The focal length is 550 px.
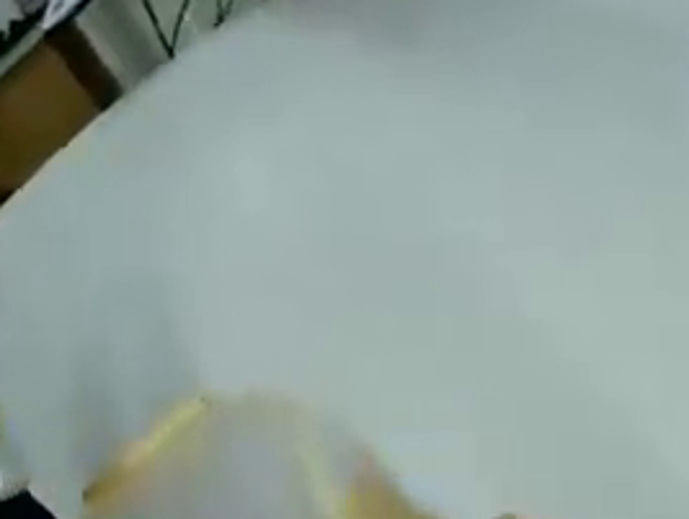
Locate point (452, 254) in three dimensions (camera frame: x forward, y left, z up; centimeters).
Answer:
(26.4, -5.3, 0.3)

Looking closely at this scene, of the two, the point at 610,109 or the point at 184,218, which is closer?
the point at 610,109

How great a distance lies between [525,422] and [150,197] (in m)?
0.34

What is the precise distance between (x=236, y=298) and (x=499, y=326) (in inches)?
5.97

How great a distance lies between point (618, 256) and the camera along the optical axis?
225 mm

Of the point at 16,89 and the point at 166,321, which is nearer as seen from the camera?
the point at 166,321

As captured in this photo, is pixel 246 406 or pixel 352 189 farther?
pixel 352 189

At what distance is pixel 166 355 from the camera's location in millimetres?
307

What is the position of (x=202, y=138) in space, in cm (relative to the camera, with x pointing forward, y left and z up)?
(44.4, 12.2, 10.1)

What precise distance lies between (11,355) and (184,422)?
0.748 feet

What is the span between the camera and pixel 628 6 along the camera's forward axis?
1.105ft

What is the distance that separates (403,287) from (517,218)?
0.218 ft

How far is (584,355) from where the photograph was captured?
0.21 meters

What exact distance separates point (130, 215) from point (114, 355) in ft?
0.44

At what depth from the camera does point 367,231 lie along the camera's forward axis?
0.30 m

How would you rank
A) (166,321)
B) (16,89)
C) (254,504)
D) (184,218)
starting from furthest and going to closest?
(16,89) > (184,218) > (166,321) > (254,504)

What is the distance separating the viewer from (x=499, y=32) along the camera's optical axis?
0.37 metres

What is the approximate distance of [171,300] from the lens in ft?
1.09

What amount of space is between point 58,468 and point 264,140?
0.880 feet

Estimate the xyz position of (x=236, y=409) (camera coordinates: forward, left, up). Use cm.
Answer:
(26.3, 5.6, -7.3)

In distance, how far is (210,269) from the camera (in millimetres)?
334

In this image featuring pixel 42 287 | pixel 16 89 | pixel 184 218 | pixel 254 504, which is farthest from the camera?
pixel 16 89

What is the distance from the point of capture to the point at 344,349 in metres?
0.26
